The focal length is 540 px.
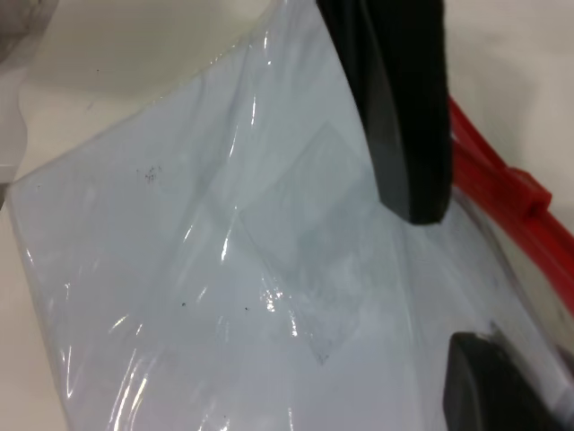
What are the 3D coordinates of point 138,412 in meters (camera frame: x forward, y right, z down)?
(0.249, -0.065, 0.087)

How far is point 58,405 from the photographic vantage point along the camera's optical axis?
256 millimetres

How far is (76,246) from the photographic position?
12.03 inches

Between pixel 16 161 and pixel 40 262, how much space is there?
8.4cm

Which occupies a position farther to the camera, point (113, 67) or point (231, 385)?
point (113, 67)

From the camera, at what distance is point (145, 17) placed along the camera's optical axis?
0.404m

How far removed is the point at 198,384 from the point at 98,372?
0.173 ft

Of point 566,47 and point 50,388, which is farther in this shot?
point 566,47

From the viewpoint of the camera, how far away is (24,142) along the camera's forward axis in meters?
0.357

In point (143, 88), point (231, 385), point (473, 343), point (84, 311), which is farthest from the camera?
point (143, 88)

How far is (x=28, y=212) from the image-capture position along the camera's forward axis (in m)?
0.326

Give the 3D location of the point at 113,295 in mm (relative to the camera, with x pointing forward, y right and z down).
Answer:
(280, -86, 39)

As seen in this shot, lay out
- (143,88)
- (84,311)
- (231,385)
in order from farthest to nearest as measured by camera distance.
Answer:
1. (143,88)
2. (84,311)
3. (231,385)

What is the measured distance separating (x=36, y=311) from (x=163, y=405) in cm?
9.1

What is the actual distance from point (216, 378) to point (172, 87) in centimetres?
19.8

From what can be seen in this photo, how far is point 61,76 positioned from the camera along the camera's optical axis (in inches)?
15.15

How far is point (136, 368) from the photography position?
260 mm

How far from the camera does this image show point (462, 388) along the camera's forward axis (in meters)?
0.104

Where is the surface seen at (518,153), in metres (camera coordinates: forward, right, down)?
(0.285, 0.122, -0.035)

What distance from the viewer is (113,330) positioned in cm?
27.2

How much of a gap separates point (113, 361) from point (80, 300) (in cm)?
4.2

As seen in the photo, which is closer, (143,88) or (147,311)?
(147,311)

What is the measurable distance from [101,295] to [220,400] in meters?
0.089
